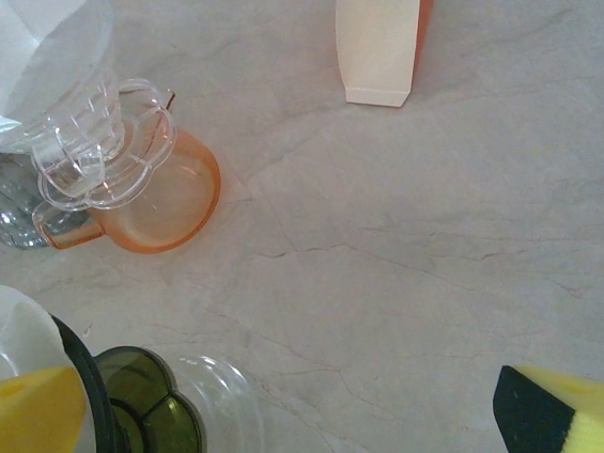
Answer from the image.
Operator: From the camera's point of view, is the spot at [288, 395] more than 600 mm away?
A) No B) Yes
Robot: A) No
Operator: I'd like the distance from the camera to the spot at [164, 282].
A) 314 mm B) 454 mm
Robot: A) 314 mm
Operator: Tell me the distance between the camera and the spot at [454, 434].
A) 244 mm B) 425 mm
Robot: A) 244 mm
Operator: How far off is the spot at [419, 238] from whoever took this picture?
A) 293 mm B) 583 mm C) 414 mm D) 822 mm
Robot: A) 293 mm
